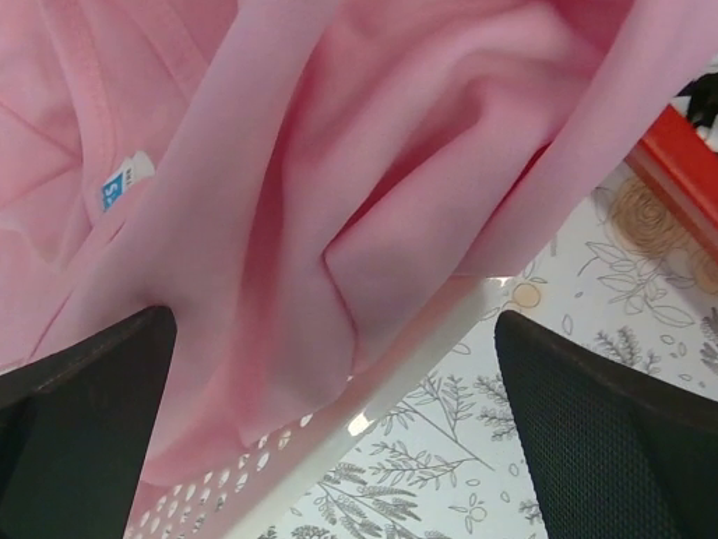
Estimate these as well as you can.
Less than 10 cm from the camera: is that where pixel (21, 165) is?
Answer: No
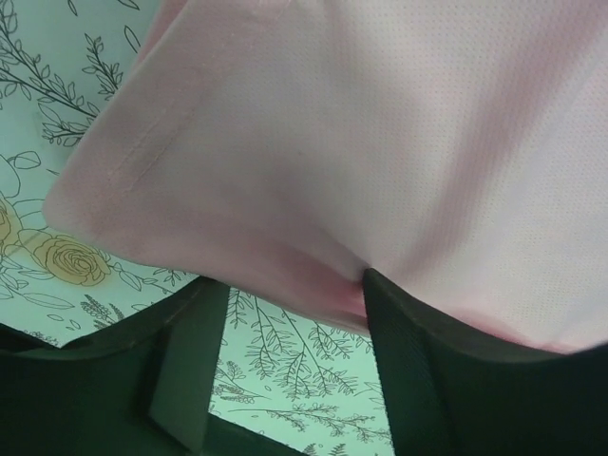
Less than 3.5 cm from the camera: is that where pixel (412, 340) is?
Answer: No
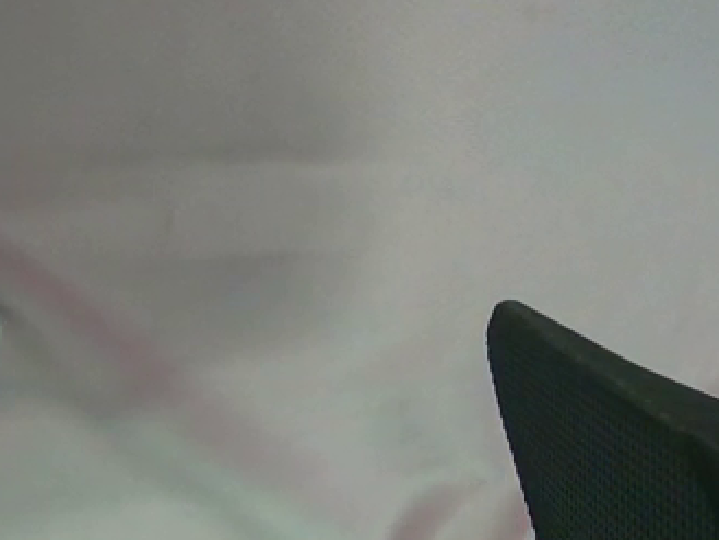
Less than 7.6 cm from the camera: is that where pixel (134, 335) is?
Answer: No
